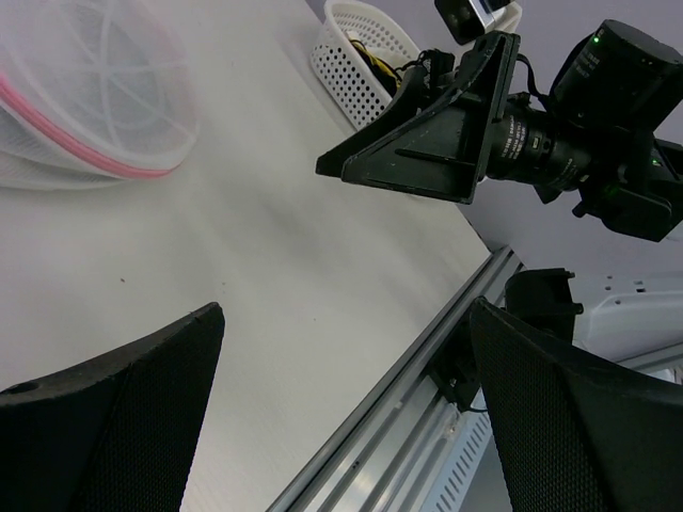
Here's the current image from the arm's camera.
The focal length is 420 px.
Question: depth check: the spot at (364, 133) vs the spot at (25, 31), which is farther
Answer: The spot at (364, 133)

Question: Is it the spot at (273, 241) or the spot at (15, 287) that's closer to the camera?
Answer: The spot at (15, 287)

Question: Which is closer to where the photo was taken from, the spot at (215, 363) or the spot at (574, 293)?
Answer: The spot at (215, 363)

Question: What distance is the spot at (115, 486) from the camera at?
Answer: 8.1 cm

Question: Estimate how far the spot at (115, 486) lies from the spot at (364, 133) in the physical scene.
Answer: 29.8 cm

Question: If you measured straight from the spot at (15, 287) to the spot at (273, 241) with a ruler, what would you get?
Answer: 22.1 cm

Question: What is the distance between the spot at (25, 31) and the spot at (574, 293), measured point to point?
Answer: 50.7 cm

